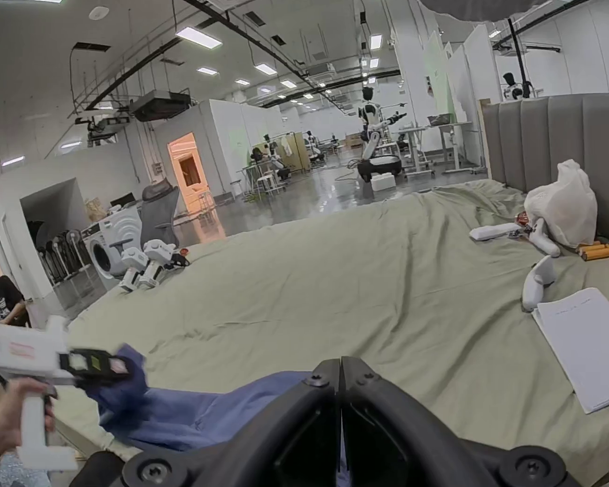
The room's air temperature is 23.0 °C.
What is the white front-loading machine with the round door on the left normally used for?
Washing clothes
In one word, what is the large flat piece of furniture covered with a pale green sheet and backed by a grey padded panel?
Bed
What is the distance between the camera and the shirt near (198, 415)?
0.4 meters
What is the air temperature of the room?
The air temperature of the room is 23.0 °C.
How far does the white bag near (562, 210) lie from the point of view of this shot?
0.4 meters
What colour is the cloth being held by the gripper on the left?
The cloth is blue.
